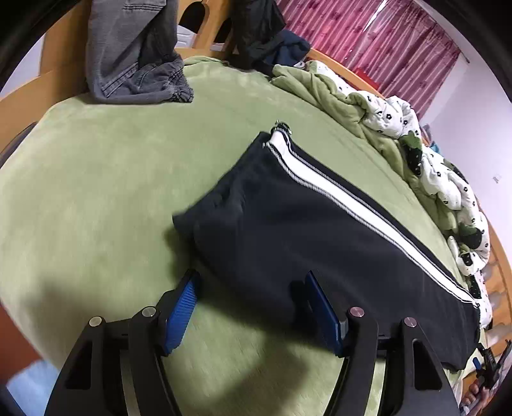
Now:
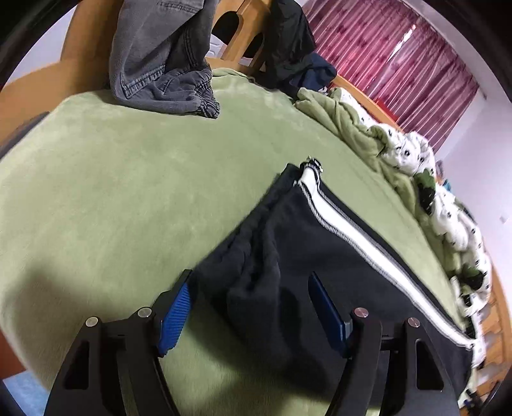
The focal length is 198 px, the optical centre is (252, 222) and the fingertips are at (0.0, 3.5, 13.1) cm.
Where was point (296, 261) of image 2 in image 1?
[271, 213]
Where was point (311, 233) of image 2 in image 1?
[283, 187]
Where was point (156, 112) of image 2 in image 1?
[134, 105]
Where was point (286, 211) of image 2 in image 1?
[256, 170]
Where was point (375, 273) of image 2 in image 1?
[359, 224]
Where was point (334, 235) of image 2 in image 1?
[309, 189]
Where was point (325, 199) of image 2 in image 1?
[297, 158]
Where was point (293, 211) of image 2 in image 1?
[264, 169]
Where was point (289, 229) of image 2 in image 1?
[260, 185]
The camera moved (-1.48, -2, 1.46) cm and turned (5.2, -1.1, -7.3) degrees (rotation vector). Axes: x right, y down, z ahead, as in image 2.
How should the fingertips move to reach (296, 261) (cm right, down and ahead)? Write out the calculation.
In image 1: (271, 213)
Lens distortion: small
Corrected for the turn = (271, 213) rotated by (-5.2, 1.1, 7.3) degrees = (275, 234)
Disparity in y = 234 - 261 = -27 px
Pixels from centre = 234 - 222 = 12 px
Depth = (focal length × move down - pixels from centre × move ahead) / disparity = (198 × (-2) - 12 × 1.46) / (-27) = (-396 - 17.52) / (-27) = -413.52 / (-27) = 15.3 cm
Right of the camera = (x - centre x) × depth / focal length = (296 - 252) × 15.3 / 198 = 3.4 cm
Down from the camera = (y - centre y) × depth / focal length = (261 - 222) × 15.3 / 198 = 3.0 cm
Offset = (right, down, depth) - fingertips = (3.4, 3.0, 15.3) - (0.0, 3.5, 13.1) = (3.4, -0.5, 2.2) cm
Between the fingers? no
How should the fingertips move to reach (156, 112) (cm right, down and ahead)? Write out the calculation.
In image 1: (134, 105)
Lens distortion: too large to triangulate
Depth ≈ 19.3 cm
Right of the camera ≈ -11.7 cm
Down from the camera ≈ -13.5 cm
Offset = (right, down, depth) - fingertips = (-11.7, -13.5, 19.3) - (0.0, 3.5, 13.1) = (-11.7, -17.0, 6.2) cm
Between the fingers? no
